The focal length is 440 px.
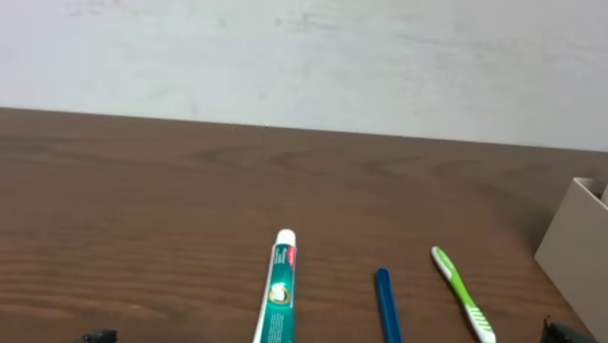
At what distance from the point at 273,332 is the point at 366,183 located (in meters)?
0.255

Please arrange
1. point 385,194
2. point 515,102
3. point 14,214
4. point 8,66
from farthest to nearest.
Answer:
point 515,102 > point 8,66 > point 385,194 > point 14,214

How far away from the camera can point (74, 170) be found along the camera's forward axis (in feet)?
1.525

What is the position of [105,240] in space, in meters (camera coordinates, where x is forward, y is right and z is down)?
(0.373, -0.168, 0.058)

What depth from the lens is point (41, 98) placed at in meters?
0.577

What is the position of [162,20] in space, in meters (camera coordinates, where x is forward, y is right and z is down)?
(0.539, -0.170, -0.180)

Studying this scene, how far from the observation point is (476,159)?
0.599 metres

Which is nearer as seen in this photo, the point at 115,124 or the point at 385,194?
the point at 385,194

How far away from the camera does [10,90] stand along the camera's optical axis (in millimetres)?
570

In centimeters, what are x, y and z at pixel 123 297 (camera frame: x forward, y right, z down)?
(31.8, -13.2, 9.3)

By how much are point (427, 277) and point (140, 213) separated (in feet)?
0.880

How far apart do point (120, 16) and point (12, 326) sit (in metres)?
0.378

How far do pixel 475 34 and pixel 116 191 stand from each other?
47.5cm

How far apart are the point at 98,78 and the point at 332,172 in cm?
32.2

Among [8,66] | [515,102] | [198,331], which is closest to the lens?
[198,331]

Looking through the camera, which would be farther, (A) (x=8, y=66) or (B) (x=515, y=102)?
(B) (x=515, y=102)

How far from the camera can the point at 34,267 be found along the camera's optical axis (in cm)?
33.7

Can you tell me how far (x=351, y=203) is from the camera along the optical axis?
0.466m

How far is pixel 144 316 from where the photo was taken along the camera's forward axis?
0.305 m

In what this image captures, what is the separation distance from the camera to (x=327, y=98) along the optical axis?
23.72 inches

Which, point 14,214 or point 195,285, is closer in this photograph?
point 195,285

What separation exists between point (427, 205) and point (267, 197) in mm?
177

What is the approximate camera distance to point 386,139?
2.051 feet
